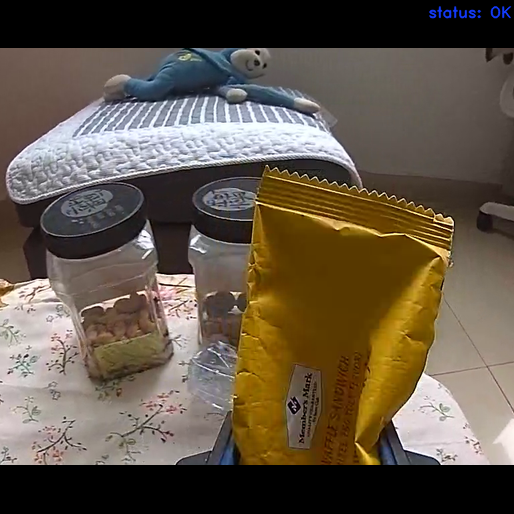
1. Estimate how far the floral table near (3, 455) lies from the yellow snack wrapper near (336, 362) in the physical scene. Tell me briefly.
Somewhere around 352 millimetres.
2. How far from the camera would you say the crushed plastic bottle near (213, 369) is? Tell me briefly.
Estimated at 344 millimetres.
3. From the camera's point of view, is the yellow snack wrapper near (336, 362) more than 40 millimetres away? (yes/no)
Yes.
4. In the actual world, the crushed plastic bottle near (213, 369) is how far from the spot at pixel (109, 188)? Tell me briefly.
Roughly 186 millimetres.
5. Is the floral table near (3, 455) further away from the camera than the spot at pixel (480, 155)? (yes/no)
No.
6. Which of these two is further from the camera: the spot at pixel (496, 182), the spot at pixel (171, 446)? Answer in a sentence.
It's the spot at pixel (496, 182).
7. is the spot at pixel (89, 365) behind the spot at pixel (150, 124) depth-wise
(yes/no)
No.
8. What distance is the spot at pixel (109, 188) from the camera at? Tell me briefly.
Estimated at 354 millimetres.
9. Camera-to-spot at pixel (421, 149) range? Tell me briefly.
Estimated at 1262 millimetres.
